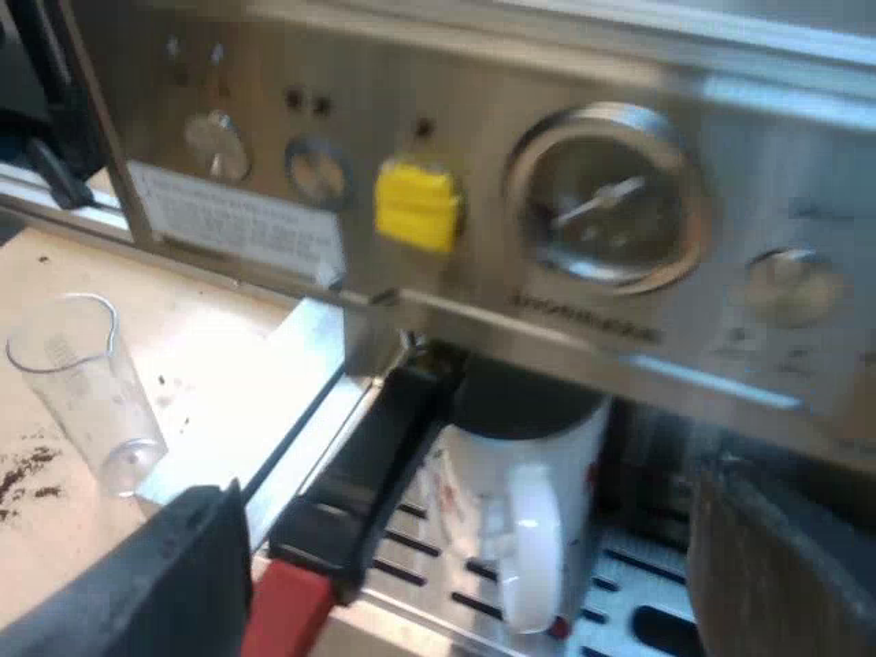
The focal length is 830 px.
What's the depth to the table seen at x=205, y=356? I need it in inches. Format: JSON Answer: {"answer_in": 21.7}
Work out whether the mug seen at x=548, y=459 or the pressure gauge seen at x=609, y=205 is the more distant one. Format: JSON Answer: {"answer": "mug"}
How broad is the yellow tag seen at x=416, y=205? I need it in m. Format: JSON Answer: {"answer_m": 0.023}
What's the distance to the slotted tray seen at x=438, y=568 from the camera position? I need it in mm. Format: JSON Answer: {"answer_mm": 382}
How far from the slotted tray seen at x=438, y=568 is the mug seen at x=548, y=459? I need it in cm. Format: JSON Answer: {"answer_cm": 9.9}
